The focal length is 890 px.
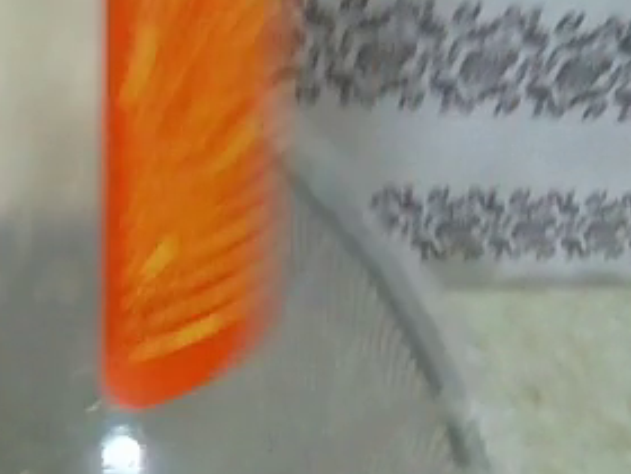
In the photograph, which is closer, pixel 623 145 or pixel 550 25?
pixel 550 25

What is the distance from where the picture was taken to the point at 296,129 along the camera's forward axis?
0.461 m

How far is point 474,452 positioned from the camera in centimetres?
21.9

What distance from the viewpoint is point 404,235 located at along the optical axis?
1.909ft

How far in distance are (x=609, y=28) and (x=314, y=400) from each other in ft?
0.998

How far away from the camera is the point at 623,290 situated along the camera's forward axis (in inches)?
28.46

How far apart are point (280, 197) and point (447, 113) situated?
255 millimetres

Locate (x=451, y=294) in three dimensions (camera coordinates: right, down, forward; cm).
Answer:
(9.2, 4.0, 65.2)

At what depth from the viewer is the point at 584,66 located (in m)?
0.494

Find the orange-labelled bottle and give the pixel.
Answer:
(21, 116)

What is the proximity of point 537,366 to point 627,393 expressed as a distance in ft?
0.222

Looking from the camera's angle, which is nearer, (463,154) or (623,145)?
(463,154)

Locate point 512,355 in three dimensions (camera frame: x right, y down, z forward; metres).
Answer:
(0.130, 0.080, 0.639)

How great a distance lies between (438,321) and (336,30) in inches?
8.46

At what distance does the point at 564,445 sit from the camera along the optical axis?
0.608 m

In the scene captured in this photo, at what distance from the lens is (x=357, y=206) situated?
25.1 cm

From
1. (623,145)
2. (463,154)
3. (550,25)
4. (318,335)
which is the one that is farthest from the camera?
(623,145)

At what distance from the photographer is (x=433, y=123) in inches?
19.55
